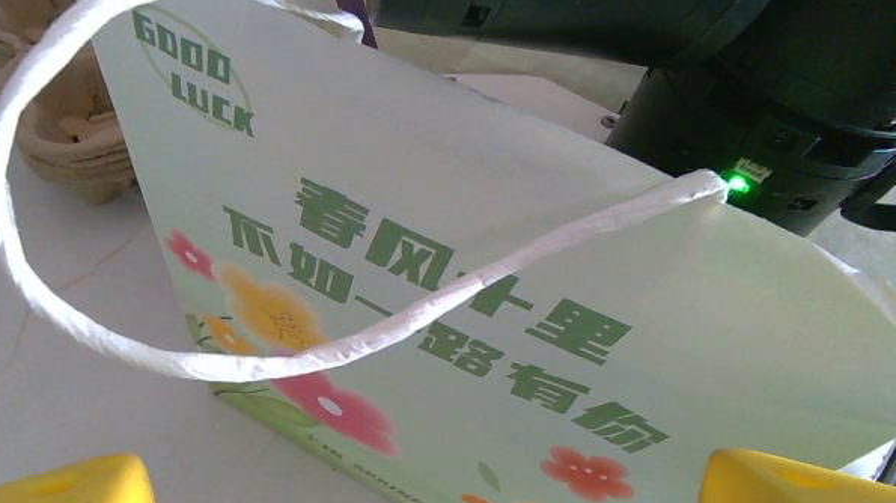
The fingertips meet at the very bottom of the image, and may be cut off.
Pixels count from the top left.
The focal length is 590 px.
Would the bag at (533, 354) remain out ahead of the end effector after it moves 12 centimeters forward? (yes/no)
No.
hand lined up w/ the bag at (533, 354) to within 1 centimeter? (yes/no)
No.
